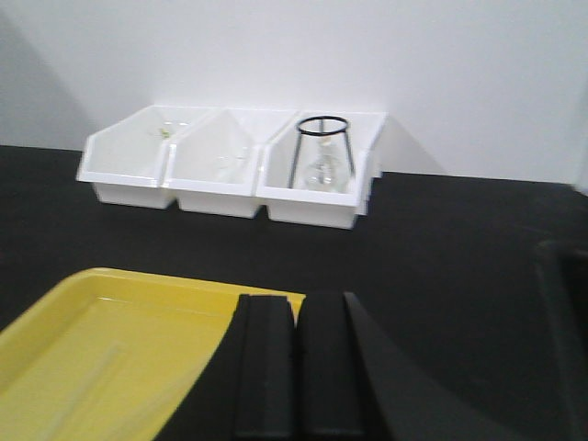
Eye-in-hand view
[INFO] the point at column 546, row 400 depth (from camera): 40.2 centimeters
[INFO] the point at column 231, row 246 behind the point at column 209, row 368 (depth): 56.9 centimeters
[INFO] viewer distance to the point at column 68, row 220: 76.1 centimeters
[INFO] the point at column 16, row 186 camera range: 90.1 centimeters
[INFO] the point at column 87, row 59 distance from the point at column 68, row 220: 36.5 centimeters
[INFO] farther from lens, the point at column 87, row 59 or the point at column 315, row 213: the point at column 87, row 59
